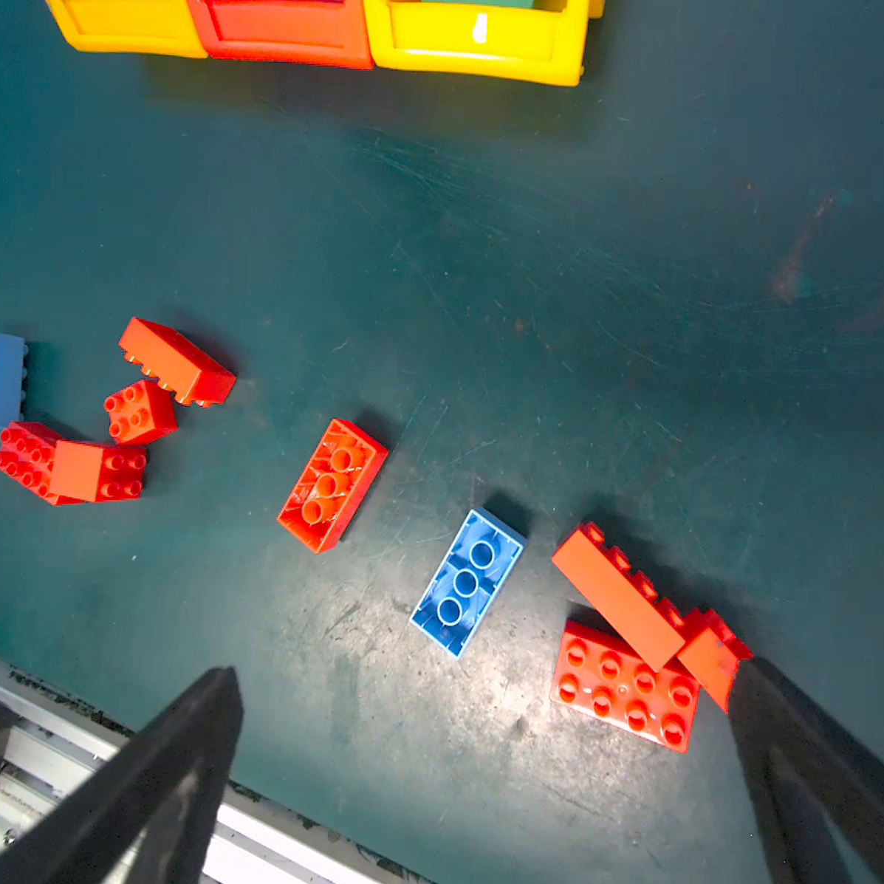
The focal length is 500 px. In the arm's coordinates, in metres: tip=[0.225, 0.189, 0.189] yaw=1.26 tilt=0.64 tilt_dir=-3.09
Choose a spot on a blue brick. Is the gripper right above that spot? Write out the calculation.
Blue brick: at (486, 549)
Going straight down, the gripper lands at: (543, 557)
Gap right in the picture ≈ -0.029 m
Gap up in the picture ≈ 0.004 m
Picture right, in the arm's axes = (cos(yaw), sin(yaw)) = (cos(1.26), sin(1.26)) = (0.306, 0.952)
Picture up, in the arm's axes = (-sin(yaw), cos(yaw)) = (-0.952, 0.306)
Move = gap right × picture right + gap up × picture up = -0.029 × (0.306, 0.952) + 0.004 × (-0.952, 0.306) = (-0.013, -0.026) m
Goal = tip + move = (0.225, 0.189) + (-0.013, -0.026) = (0.212, 0.163) m
Distance to move = √((-0.013)² + (-0.026)²) = 0.029 m
Lined up (within 0.02 m)? 0.029 ≥ 0.02, so no
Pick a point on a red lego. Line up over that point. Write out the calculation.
Red lego: at (348, 459)
Going straight down, the gripper lands at: (543, 557)
Gap right in the picture ≈ -0.107 m
Gap up in the picture ≈ 0.050 m
Picture right, in the arm's axes = (cos(yaw), sin(yaw)) = (cos(1.26), sin(1.26)) = (0.306, 0.952)
Picture up, in the arm's axes = (-sin(yaw), cos(yaw)) = (-0.952, 0.306)
Move = gap right × picture right + gap up × picture up = -0.107 × (0.306, 0.952) + 0.050 × (-0.952, 0.306) = (-0.080, -0.087) m
Goal = tip + move = (0.225, 0.189) + (-0.080, -0.087) = (0.145, 0.102) m
Distance to move = √((-0.080)² + (-0.087)²) = 0.118 m
Already lined up (within 0.02 m)? 0.118 ≥ 0.02, so no
